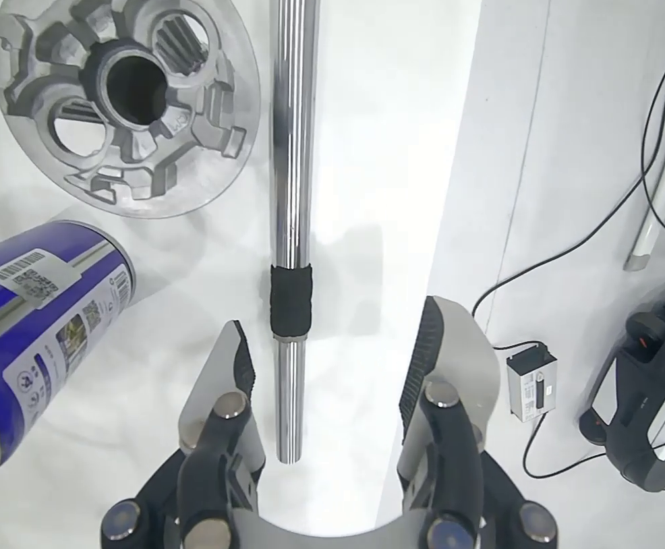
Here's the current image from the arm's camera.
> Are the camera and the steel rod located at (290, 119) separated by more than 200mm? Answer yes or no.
No.
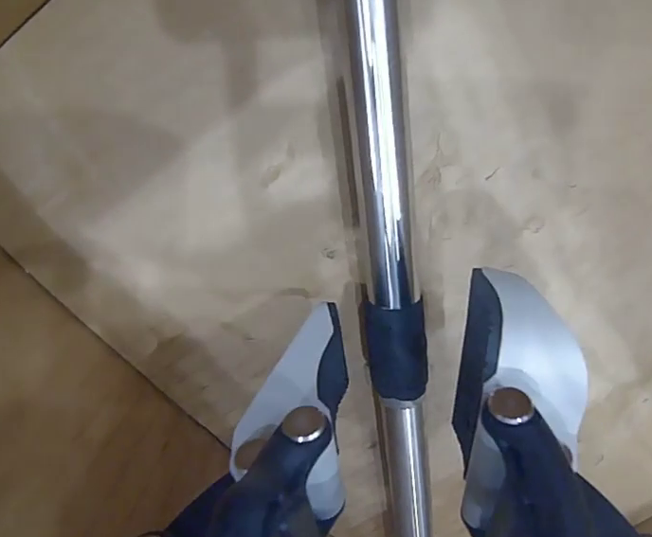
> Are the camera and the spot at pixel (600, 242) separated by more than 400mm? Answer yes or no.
No.
